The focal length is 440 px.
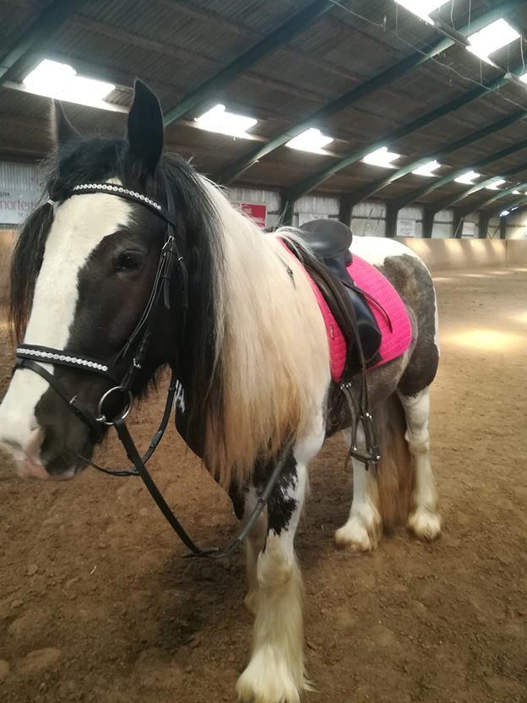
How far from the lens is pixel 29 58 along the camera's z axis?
6.50m

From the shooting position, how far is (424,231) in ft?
77.8

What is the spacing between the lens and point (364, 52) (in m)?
8.56

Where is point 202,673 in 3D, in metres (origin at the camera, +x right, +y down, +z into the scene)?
(-0.22, 1.17, 1.63)

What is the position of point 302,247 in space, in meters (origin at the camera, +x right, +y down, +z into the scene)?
(0.16, -0.42, 1.76)

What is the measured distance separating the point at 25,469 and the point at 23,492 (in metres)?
2.15

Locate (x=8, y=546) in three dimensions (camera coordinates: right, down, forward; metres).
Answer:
(-1.33, 1.01, 2.29)

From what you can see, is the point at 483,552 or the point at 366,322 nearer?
the point at 366,322

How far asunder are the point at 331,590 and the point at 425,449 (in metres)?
0.95

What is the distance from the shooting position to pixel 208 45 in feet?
24.4

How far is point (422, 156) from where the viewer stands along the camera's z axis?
16.0 meters

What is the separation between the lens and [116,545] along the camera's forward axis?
2.31m

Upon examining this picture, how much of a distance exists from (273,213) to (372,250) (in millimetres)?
14698

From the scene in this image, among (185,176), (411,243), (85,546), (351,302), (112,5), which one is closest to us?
(185,176)

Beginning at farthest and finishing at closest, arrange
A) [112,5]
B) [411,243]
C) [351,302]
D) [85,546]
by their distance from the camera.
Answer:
1. [411,243]
2. [112,5]
3. [85,546]
4. [351,302]

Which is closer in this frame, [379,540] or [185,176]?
[185,176]

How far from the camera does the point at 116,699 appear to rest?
5.00 ft

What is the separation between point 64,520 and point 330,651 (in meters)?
1.61

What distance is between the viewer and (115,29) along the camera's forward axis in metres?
6.39

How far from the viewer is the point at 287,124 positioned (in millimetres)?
11370

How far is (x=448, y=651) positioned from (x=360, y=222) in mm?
19269

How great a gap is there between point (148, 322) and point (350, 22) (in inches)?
341

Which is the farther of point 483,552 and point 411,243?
point 411,243
